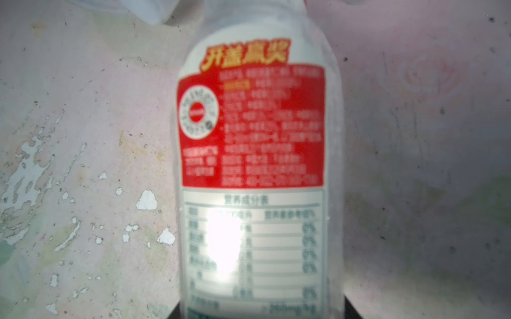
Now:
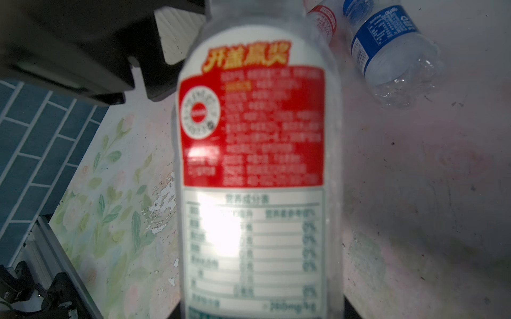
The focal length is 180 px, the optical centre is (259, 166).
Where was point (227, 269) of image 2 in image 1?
moved
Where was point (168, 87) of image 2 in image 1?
moved
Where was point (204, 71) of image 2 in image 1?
moved
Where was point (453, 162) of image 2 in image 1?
[420, 77]
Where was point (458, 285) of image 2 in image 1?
[423, 238]
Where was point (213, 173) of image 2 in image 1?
moved
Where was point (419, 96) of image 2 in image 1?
out of view
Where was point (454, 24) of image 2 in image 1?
out of view
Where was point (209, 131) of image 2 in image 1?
moved
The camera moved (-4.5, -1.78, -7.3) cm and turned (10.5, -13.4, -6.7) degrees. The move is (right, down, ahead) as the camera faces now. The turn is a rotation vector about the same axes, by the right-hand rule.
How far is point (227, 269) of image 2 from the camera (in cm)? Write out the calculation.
Same point in image 1: it moved, so can't triangulate
Depth ≈ 5.0 cm
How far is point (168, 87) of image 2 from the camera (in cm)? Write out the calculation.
Same point in image 1: it moved, so can't triangulate
Depth ≈ 10.4 cm
